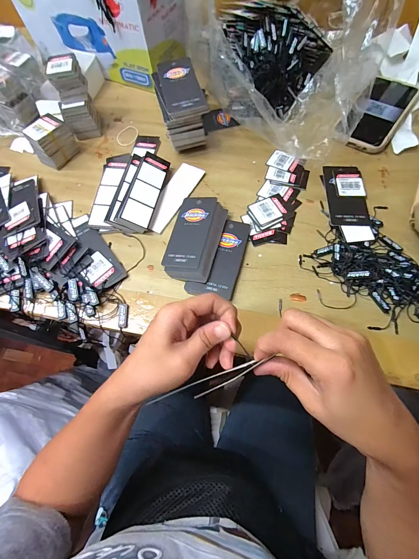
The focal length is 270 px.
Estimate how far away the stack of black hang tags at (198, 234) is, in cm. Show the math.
Opposite edges: (208, 197), (182, 281)
True size ≈ 11.3 cm
Apparent size = √((208 - 182)² + (281 - 197)²) = 88 px
Distance = focal length × true size / apparent size = 270 × 11.3 / 88 = 34.7 cm
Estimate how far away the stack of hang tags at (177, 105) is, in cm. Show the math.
Opposite edges: (170, 61), (194, 148)
True size ≈ 13.5 cm
Apparent size = √((194 - 170)² + (148 - 61)²) = 90 px
Distance = focal length × true size / apparent size = 270 × 13.5 / 90 = 40.5 cm
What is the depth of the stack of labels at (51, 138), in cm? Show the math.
Opposite edges: (36, 120), (68, 163)
True size ≈ 8.1 cm
Apparent size = √((68 - 36)² + (163 - 120)²) = 54 px
Distance = focal length × true size / apparent size = 270 × 8.1 / 54 = 40.5 cm
